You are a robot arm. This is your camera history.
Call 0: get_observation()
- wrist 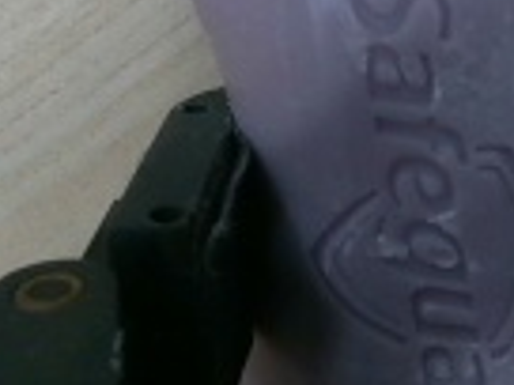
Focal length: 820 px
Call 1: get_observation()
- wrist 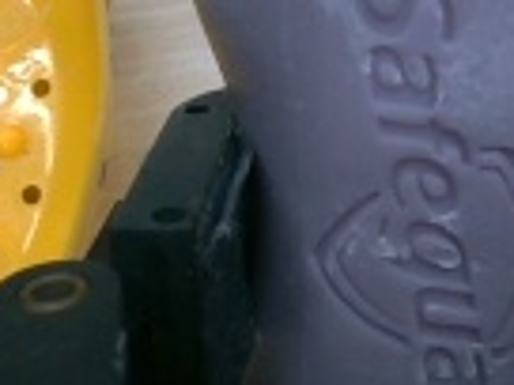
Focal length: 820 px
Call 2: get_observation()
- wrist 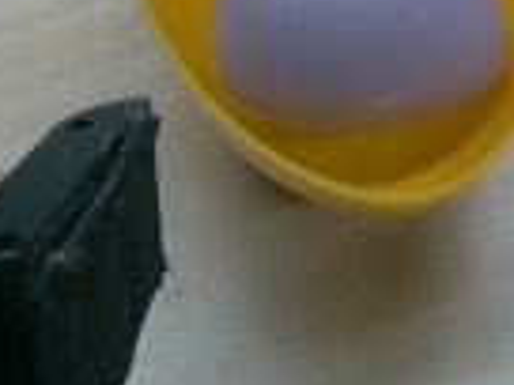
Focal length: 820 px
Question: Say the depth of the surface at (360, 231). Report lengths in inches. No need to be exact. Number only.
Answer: 7

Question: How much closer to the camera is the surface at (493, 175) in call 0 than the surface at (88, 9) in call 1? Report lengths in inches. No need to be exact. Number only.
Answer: 3

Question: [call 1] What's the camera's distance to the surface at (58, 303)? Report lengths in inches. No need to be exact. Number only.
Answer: 3

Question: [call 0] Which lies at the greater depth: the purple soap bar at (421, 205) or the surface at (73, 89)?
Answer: surface at (73, 89)

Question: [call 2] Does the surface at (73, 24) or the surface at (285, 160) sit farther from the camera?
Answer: surface at (73, 24)

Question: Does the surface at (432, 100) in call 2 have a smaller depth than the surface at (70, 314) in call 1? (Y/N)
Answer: N.

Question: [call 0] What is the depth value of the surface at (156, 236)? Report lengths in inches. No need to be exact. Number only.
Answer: 3

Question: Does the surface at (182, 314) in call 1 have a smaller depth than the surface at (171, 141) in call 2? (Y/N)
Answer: Y.

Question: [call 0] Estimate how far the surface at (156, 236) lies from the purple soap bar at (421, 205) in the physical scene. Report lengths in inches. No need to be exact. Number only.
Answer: 1

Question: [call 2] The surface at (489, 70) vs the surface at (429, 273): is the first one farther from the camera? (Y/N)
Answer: N.

